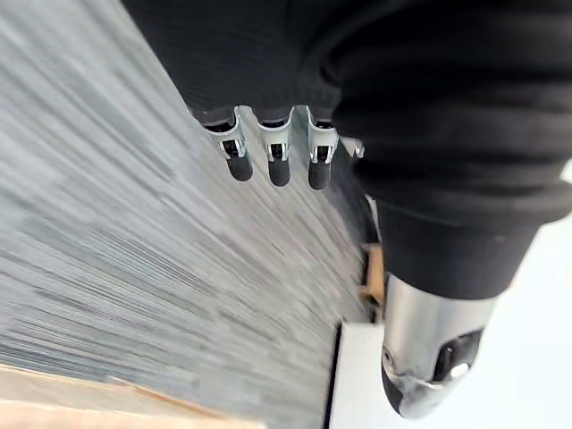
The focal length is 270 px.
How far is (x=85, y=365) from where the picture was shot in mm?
574

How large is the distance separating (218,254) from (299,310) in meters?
0.58

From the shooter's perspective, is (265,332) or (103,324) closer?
(103,324)

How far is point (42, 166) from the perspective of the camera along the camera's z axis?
20.99 inches

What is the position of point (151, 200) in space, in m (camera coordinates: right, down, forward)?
(-0.379, -0.059, 0.722)

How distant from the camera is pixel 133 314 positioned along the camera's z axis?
67.0 centimetres

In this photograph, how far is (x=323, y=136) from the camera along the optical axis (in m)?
0.15

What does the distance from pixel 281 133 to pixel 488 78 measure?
0.12 meters

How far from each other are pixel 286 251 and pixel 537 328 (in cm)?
113.1

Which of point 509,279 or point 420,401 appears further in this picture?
point 420,401

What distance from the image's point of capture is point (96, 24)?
632 mm

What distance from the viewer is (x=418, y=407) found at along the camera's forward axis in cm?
11.0

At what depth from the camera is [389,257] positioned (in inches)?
3.25

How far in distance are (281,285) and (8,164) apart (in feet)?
2.99

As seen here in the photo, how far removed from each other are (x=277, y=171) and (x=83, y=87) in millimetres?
668

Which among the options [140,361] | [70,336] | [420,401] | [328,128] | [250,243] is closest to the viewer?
[420,401]

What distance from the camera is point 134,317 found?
0.67 m

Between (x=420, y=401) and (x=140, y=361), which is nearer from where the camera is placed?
(x=420, y=401)

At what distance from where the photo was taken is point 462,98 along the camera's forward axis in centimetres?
4.4

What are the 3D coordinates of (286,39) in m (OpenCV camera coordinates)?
(-0.001, -0.035, 0.051)

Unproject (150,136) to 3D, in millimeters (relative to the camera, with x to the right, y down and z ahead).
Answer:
(-384, -232, 728)

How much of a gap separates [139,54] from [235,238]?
59.2 cm

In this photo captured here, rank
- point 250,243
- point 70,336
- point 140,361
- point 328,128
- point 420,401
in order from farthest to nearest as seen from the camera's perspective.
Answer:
point 250,243 → point 140,361 → point 70,336 → point 328,128 → point 420,401
